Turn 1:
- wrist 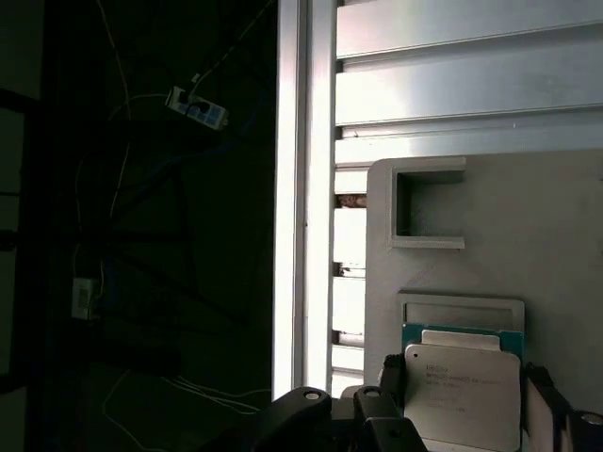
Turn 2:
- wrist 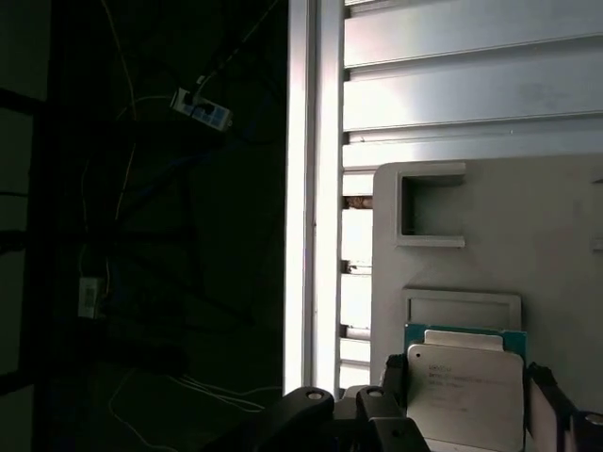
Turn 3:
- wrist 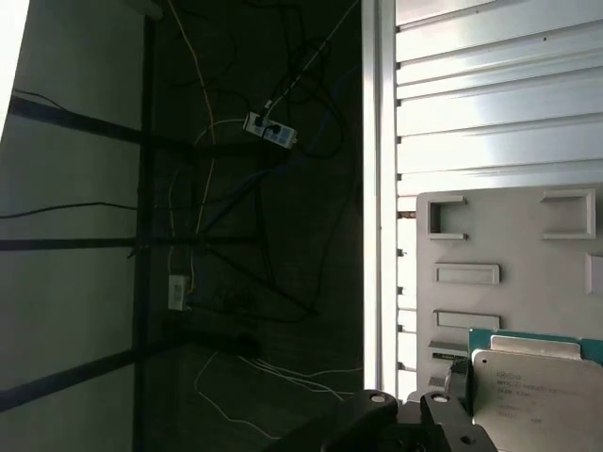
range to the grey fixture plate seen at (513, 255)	32.1 centimeters
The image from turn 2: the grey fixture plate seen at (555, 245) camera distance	16.5 centimeters
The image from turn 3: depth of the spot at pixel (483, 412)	13.1 centimeters
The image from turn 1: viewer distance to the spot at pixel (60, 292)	136.6 centimeters
